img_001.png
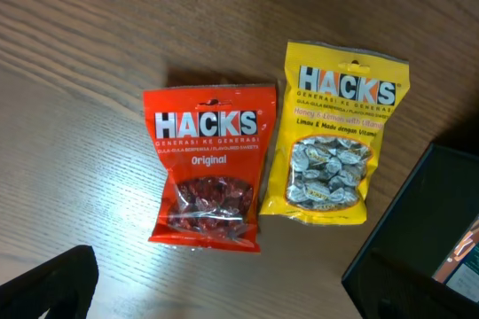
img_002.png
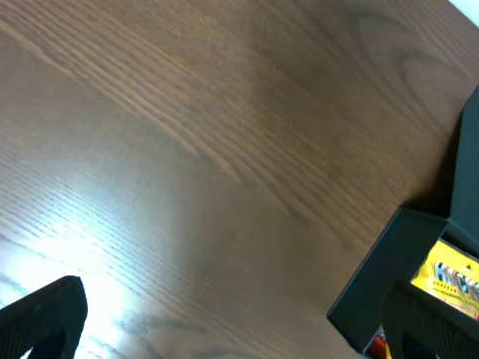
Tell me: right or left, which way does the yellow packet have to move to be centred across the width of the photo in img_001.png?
left

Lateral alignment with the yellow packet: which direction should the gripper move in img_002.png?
right

